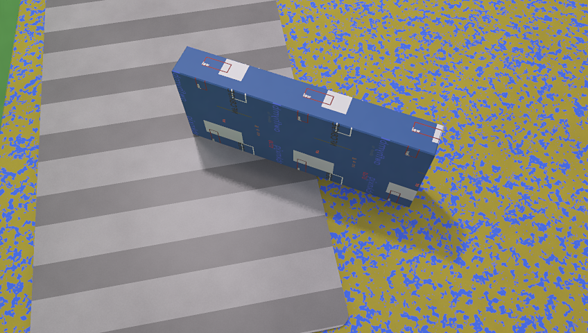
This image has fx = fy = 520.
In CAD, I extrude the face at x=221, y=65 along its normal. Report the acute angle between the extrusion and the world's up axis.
0 deg.
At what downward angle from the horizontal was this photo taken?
63 deg.
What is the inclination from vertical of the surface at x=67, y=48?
90 deg.
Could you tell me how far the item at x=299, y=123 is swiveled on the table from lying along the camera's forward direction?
69 deg.
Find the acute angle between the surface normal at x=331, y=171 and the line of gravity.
90 deg.
